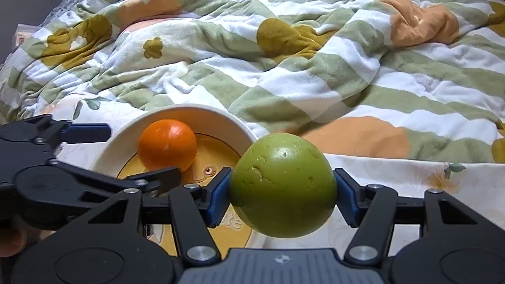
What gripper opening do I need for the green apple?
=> Around 4.7 centimeters.
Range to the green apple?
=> Around 10.7 centimeters.
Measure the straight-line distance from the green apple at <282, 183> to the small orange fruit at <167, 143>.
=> Around 14.9 centimeters.
